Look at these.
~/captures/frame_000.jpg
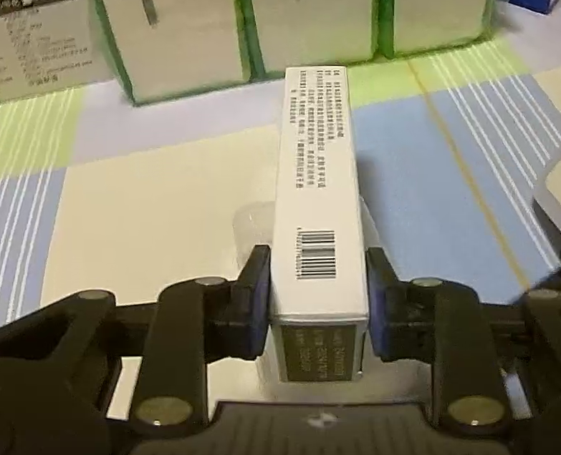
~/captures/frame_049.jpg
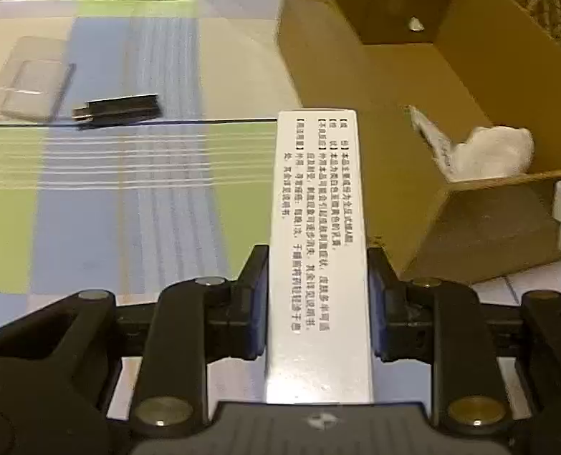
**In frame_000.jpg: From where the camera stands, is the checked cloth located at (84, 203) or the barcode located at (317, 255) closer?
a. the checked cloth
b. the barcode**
b. the barcode

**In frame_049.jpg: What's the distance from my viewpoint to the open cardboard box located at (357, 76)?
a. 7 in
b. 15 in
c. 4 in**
b. 15 in

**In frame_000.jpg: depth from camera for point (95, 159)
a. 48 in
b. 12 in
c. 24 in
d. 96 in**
b. 12 in

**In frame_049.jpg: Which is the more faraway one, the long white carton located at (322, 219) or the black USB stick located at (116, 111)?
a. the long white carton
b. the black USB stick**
b. the black USB stick

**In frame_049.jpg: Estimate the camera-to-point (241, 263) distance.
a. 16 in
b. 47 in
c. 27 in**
a. 16 in

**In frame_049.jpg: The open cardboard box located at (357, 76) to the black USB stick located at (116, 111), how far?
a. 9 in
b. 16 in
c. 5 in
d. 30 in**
a. 9 in

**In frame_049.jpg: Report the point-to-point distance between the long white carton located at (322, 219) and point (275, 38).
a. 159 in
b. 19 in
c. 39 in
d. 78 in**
b. 19 in

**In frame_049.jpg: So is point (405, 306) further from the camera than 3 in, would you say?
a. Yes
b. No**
a. Yes

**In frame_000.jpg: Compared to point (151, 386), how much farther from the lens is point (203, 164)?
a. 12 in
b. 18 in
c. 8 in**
c. 8 in

